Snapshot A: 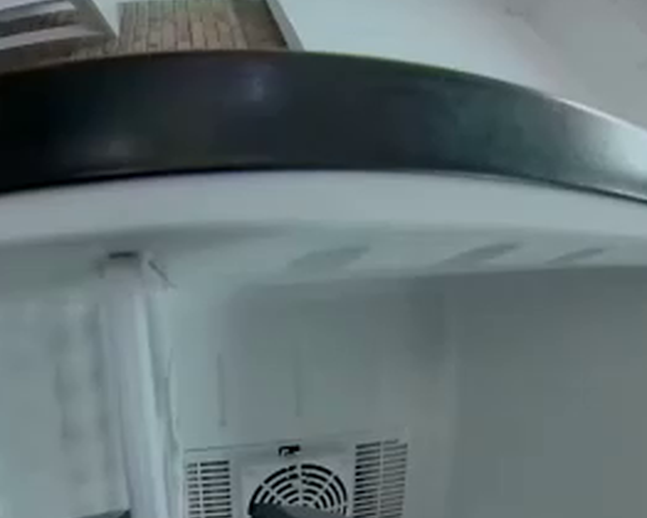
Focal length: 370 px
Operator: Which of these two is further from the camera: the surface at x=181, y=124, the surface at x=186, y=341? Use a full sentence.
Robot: Of the surface at x=181, y=124 and the surface at x=186, y=341, the camera is farther from the surface at x=186, y=341.
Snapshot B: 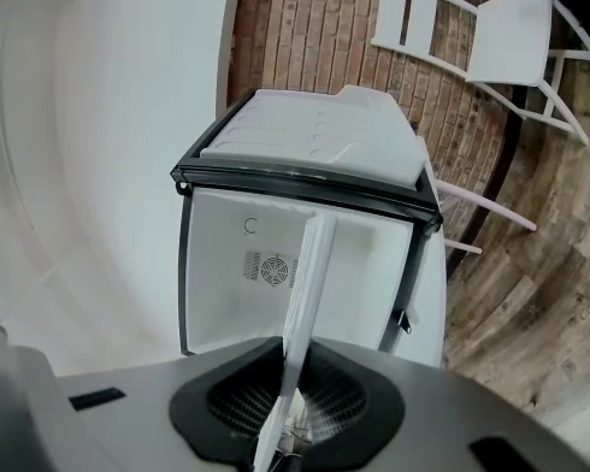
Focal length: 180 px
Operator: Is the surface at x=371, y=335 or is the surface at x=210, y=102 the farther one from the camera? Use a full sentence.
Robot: Of the surface at x=371, y=335 and the surface at x=210, y=102, the one sitting further away is the surface at x=210, y=102.
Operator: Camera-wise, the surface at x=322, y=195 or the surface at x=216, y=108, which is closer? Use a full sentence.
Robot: Out of the surface at x=322, y=195 and the surface at x=216, y=108, closest to the camera is the surface at x=322, y=195.
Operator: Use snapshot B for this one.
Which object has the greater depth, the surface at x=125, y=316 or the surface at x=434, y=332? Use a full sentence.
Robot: Measured from the camera, the farther of the surface at x=125, y=316 and the surface at x=434, y=332 is the surface at x=125, y=316.
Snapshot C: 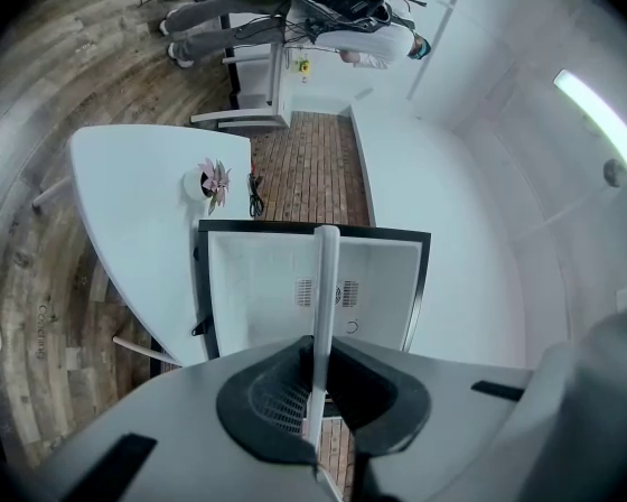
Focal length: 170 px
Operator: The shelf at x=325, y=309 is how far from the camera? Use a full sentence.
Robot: From the lens, the shelf at x=325, y=309 is about 3.4 in away.
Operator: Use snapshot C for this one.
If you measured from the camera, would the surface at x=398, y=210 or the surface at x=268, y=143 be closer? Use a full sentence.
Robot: The surface at x=398, y=210 and the surface at x=268, y=143 differ in depth, and the closer of them is the surface at x=398, y=210.
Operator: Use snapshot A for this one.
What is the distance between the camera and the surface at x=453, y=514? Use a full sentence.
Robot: The camera is separated from the surface at x=453, y=514 by 10.9 in.
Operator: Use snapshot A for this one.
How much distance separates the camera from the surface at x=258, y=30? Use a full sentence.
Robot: Along the camera's viewing axis, the surface at x=258, y=30 is 62.1 in out.
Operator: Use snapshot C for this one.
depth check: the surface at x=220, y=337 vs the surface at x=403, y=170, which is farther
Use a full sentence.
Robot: Comparing the surface at x=403, y=170 and the surface at x=220, y=337, the more distant object is the surface at x=403, y=170.
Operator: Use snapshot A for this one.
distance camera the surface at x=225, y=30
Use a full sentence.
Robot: The estimated depth of the surface at x=225, y=30 from the camera is 60.1 in.
